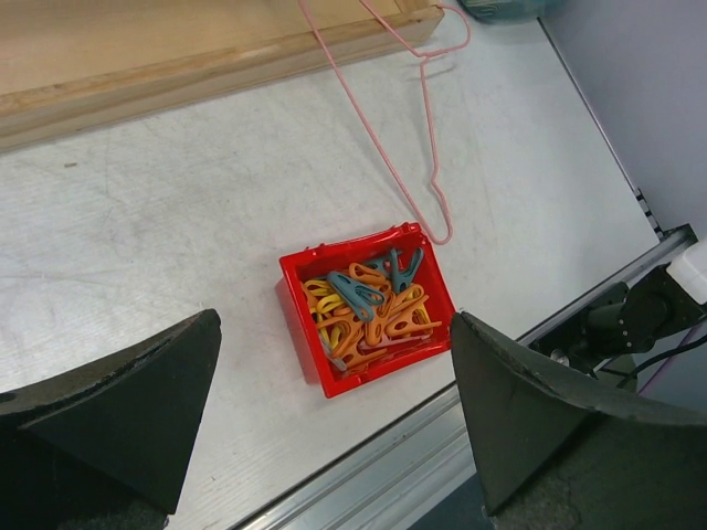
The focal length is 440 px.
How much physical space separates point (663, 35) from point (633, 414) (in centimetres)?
78.8

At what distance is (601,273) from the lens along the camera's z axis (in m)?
0.601

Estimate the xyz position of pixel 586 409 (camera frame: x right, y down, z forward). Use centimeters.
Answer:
(3.7, 2.2, 6.8)

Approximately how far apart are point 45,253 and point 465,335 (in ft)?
1.214

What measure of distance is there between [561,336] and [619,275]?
0.164 meters

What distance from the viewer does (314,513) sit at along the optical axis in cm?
38.5

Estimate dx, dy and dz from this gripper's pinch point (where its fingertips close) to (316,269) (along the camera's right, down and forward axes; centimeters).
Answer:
(-2.6, -1.7, 23.9)

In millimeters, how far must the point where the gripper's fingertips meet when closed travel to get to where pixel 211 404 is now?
274

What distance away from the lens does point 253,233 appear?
1.411 ft

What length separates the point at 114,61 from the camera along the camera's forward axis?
0.415 m

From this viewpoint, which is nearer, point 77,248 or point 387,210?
point 77,248

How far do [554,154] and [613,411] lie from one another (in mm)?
643

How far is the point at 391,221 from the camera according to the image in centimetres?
49.3

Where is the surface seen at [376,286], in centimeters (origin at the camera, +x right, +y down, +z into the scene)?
(2.5, 1.7, 43.9)

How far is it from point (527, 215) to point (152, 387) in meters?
0.561

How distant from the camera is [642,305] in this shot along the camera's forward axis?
45.2 centimetres

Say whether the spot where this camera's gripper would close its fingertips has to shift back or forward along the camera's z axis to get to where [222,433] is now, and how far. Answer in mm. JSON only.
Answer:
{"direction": "forward", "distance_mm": 225}

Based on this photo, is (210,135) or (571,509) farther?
(210,135)

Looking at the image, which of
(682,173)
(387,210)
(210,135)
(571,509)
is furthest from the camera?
(682,173)

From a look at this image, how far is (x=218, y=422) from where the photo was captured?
375 millimetres

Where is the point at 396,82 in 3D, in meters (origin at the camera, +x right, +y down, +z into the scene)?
(0.057, -0.238, 0.549)

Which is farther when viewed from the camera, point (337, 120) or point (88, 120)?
point (337, 120)

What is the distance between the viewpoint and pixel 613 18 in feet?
2.201

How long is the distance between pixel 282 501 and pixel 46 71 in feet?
1.446

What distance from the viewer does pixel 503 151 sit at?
1.931 ft

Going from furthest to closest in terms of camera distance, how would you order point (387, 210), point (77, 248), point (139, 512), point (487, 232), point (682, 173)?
1. point (682, 173)
2. point (487, 232)
3. point (387, 210)
4. point (77, 248)
5. point (139, 512)

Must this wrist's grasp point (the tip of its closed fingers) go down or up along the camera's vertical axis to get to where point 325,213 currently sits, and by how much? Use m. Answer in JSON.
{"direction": "up", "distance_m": 0.077}
